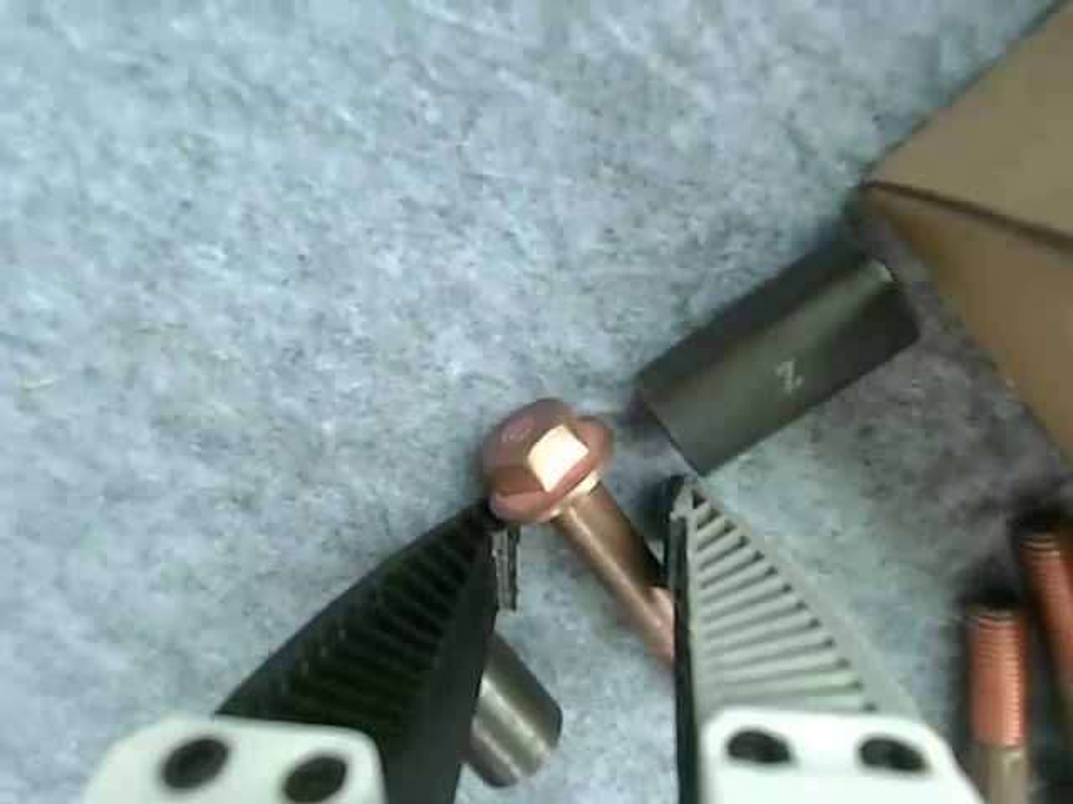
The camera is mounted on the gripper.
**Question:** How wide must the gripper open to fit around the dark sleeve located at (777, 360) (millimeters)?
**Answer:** 18 millimeters.

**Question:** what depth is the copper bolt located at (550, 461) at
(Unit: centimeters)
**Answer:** 10.4 centimeters.

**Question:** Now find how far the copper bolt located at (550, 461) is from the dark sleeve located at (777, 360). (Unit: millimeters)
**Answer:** 33 millimeters.

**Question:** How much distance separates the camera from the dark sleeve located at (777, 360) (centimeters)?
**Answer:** 9.9 centimeters.

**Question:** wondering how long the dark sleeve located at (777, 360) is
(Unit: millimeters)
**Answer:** 35 millimeters.

